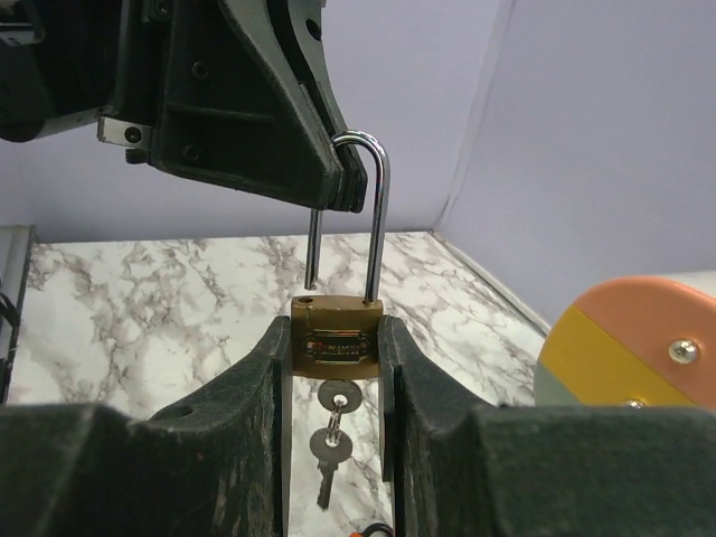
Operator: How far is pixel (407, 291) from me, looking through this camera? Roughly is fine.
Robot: 74 cm
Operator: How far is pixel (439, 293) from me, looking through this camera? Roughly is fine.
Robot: 76 cm
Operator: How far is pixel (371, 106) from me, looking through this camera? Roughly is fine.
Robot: 78 cm
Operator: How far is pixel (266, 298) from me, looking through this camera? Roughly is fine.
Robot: 64 cm
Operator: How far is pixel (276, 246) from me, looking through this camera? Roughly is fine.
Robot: 77 cm
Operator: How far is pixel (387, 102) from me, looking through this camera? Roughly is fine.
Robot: 79 cm
